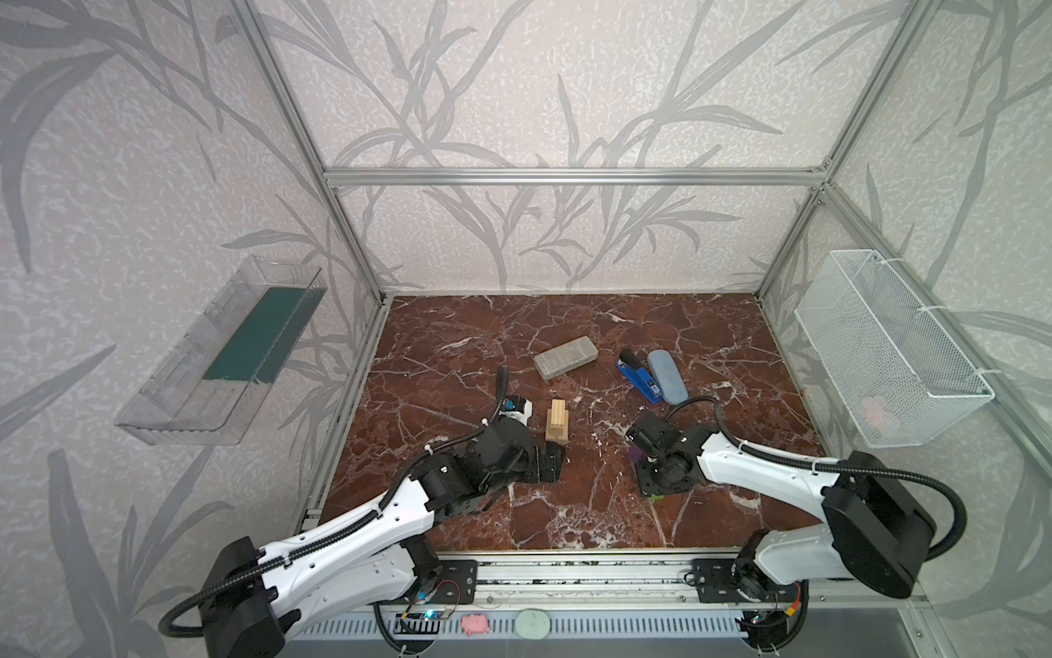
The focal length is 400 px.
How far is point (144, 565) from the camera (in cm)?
56.6
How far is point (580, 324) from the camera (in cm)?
116.8
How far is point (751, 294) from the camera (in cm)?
127.1
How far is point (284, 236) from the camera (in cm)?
86.9
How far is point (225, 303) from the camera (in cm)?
70.5
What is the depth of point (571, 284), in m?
1.26
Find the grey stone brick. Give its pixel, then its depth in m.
(583, 351), 1.066 m
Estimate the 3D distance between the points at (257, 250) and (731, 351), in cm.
113.3
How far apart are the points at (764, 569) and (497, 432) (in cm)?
47.1
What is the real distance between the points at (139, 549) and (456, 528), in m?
0.47
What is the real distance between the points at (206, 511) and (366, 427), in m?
0.33
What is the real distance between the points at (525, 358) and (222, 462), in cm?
65.0
